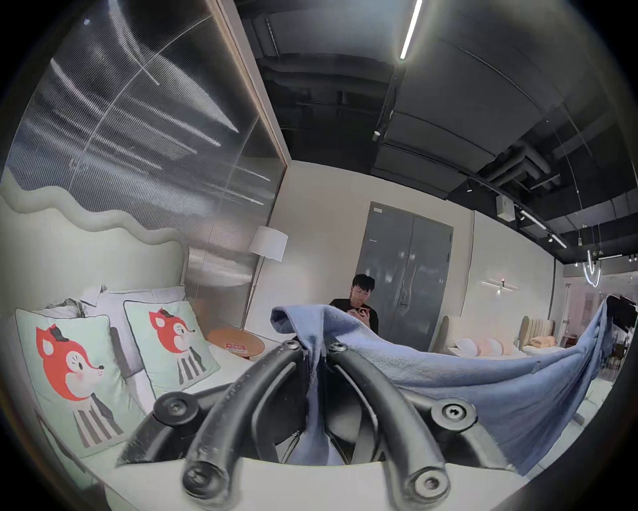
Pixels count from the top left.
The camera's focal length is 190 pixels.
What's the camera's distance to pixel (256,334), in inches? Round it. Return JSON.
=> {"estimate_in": 98}
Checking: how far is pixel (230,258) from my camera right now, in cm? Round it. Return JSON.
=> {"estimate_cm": 185}
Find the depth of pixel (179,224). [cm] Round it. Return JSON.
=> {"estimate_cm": 104}
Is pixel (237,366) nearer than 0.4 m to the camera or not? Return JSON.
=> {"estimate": false}
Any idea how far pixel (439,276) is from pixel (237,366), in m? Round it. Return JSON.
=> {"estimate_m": 2.81}
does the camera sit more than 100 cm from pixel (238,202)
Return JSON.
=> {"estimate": true}
